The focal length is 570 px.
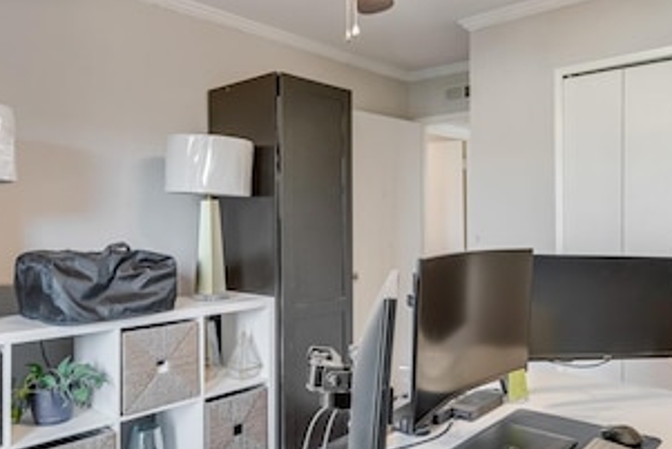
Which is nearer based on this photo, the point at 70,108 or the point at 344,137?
the point at 70,108

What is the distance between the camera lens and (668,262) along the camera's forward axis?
1.74 m

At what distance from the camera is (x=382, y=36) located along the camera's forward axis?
11.9ft

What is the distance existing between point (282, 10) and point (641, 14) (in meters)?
1.84

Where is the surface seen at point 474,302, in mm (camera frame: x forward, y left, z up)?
(1443, -360, -200)

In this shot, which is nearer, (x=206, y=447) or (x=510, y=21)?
(x=206, y=447)

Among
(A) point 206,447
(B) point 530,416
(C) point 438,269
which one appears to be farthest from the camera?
(A) point 206,447

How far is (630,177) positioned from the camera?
2677 mm

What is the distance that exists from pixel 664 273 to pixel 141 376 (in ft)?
6.36

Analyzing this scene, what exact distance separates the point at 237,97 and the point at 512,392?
2066 millimetres

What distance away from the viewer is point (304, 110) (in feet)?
9.85

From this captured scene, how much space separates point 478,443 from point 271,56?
273 centimetres

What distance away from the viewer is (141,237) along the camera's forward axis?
9.66 feet

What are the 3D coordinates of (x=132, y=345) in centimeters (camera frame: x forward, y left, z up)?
(229, 77, -46)

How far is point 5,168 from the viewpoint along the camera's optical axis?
195 centimetres

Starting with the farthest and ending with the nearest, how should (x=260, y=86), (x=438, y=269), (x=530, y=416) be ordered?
1. (x=260, y=86)
2. (x=530, y=416)
3. (x=438, y=269)

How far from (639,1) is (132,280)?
2.62 meters

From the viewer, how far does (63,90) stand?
2689 millimetres

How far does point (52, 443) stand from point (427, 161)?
3.35m

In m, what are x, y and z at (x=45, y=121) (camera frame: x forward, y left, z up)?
(2.63, 1.26, 0.45)

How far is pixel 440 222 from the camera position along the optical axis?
5136 mm

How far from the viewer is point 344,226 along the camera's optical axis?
3209mm
